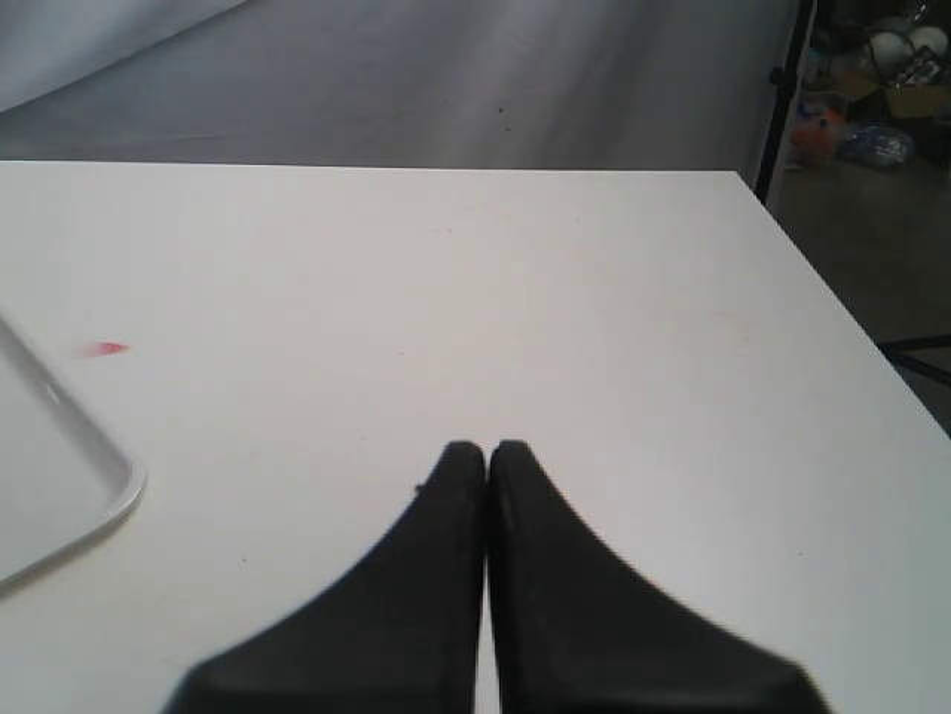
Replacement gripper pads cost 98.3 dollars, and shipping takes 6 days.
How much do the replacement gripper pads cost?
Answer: 98.3 dollars
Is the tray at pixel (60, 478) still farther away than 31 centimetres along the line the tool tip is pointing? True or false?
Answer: False.
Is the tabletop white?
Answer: Yes, the tabletop is white.
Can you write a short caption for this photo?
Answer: A dark gripper reaches over a pale work surface in front of a grey cloth backdrop.
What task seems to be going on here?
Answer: No clear task is under way, as the gripper is closed over a mostly empty table.
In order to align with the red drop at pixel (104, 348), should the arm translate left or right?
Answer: Left.
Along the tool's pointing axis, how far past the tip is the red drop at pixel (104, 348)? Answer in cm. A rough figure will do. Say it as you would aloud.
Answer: Thirty-four centimetres.
